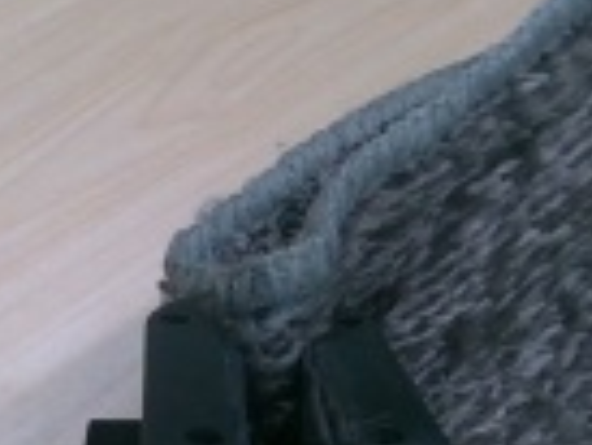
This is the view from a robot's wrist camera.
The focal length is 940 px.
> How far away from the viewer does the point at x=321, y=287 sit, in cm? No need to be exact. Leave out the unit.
10
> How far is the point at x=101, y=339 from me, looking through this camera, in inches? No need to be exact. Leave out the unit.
8
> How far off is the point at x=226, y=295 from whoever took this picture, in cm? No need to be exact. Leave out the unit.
10
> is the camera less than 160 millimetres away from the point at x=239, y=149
no
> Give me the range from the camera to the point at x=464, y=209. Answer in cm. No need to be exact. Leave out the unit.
11
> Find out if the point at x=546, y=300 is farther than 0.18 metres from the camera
no
